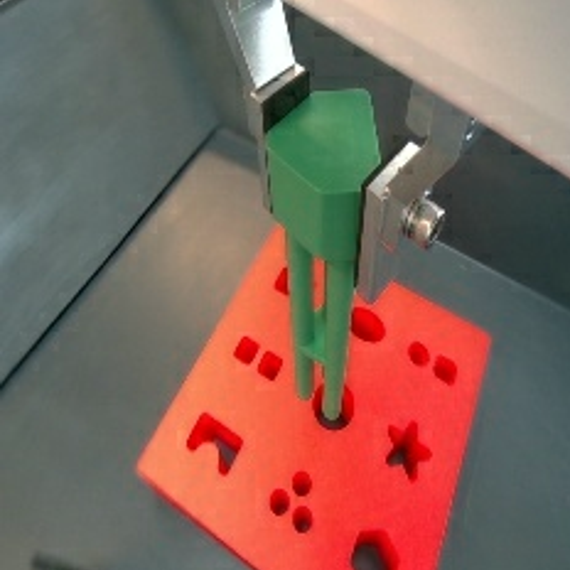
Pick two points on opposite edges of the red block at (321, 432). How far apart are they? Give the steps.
Actual size ≈ 22.9 cm
Edges: (195, 363), (449, 502)
Size in pixels = sqrt((449 - 195)^2 + (502 - 363)^2) = 290 px
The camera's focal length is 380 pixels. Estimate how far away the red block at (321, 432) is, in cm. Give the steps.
Depth = focal length * actual size / size in pixels = 380 * 22.9 / 290 = 30.0 cm
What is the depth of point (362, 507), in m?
0.294
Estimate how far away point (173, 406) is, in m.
0.326
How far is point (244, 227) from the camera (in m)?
0.475
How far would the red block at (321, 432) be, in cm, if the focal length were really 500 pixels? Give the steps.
Depth = focal length * actual size / size in pixels = 500 * 22.9 / 290 = 39.5 cm
